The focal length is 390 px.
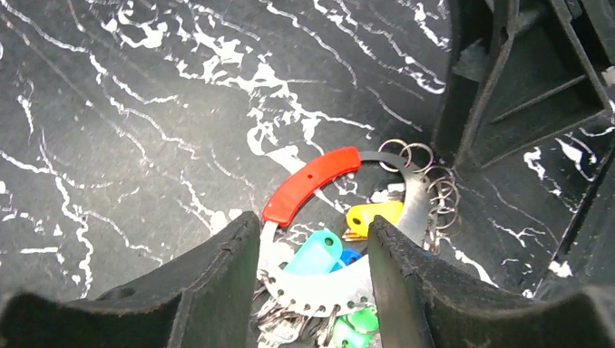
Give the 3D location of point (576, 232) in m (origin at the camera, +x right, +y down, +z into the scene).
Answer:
(0.203, 0.044, 0.287)

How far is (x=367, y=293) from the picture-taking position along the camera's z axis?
0.222 meters

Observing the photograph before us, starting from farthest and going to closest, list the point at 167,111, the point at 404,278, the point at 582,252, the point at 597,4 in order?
the point at 582,252 → the point at 167,111 → the point at 597,4 → the point at 404,278

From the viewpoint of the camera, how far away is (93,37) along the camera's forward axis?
0.272 meters

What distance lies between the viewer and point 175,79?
0.272 m

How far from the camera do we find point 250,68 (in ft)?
0.943

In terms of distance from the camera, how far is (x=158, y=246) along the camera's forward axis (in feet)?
0.737

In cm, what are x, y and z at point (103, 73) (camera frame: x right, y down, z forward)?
(-13.5, -6.7, 26.3)

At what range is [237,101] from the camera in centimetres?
27.4

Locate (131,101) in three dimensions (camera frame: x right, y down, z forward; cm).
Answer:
(-11.5, -4.8, 25.8)

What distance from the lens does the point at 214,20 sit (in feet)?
0.983

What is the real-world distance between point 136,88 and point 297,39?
0.409ft

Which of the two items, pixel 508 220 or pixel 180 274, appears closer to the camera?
pixel 180 274

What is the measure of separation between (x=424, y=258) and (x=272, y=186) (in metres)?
0.165

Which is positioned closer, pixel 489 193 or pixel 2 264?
pixel 2 264

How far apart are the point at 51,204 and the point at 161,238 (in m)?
0.064

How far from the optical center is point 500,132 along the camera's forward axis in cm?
21.2

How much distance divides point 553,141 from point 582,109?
0.134 meters

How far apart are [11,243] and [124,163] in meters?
0.070

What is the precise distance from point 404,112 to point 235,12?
0.501ft

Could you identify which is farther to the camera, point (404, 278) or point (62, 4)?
point (62, 4)

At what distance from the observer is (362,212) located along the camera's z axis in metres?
0.245

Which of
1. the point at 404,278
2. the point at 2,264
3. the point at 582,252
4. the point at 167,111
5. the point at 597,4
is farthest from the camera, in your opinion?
the point at 582,252
